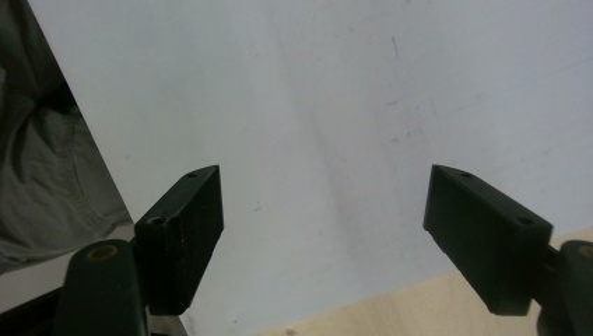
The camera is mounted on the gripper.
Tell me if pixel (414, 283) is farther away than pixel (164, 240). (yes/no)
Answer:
yes
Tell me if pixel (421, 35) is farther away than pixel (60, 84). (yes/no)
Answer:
no
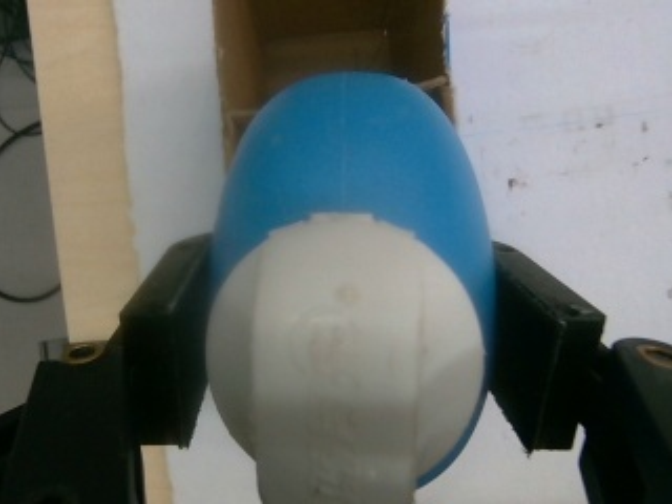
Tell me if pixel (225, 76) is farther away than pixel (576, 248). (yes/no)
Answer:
no
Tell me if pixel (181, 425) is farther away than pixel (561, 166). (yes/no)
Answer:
no
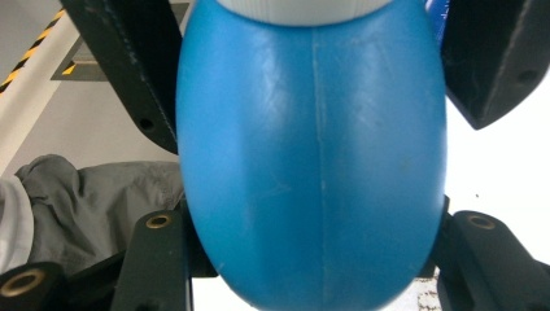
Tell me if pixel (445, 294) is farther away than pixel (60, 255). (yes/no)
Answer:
no
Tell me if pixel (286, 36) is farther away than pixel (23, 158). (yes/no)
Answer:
no
